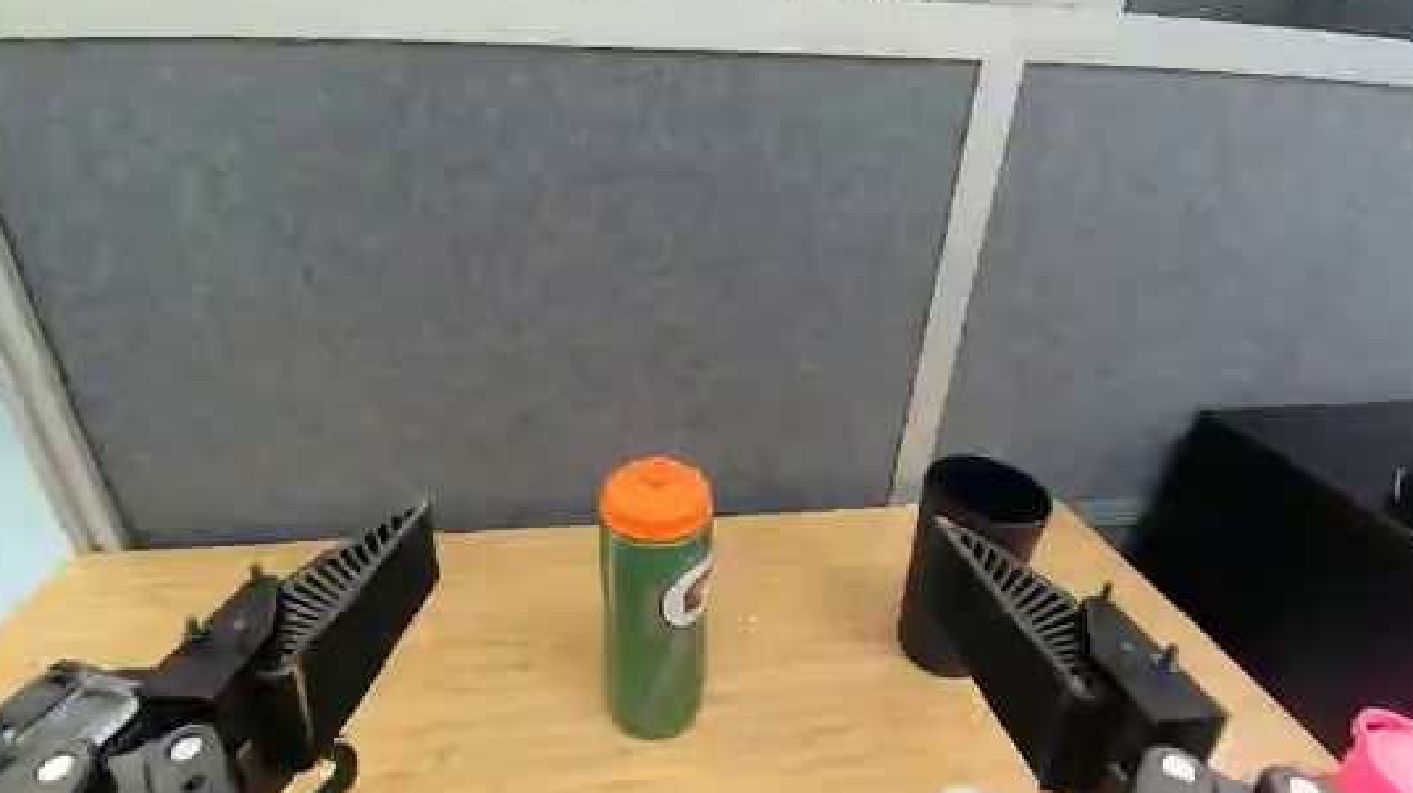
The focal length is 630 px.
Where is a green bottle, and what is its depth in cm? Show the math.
Pixel: (657, 634)
Edges: (602, 597), (707, 597)
Apparent size = 707 - 602 = 105 px
Actual size ≈ 7.0 cm
Distance = focal length * actual size / apparent size = 630 * 7.0 / 105 = 42.0 cm
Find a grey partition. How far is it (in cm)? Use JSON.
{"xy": [471, 282], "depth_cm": 58.2}
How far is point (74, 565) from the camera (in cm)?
60.4
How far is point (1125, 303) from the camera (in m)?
0.687
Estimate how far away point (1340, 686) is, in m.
0.602
